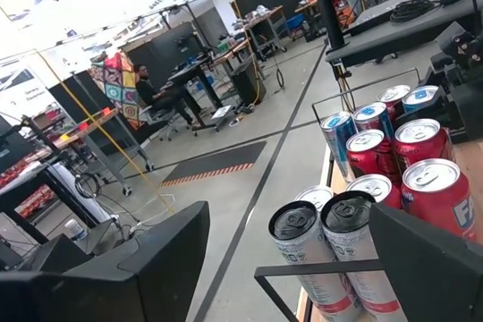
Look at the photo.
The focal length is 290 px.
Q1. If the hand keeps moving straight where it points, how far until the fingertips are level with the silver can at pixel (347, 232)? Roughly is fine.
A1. 12 centimetres.

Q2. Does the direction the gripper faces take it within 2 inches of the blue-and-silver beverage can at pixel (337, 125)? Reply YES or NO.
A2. NO.

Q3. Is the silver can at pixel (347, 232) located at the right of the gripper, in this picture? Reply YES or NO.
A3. YES.

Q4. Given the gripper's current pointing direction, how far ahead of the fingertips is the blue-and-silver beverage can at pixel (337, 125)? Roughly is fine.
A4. 37 centimetres.

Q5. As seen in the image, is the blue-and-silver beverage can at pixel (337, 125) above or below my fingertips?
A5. Above.

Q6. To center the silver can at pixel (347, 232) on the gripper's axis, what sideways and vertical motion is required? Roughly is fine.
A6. Right 6 centimetres / down 9 centimetres.

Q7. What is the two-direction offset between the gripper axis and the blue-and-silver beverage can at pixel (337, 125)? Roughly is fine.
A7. Right 11 centimetres / down 5 centimetres.

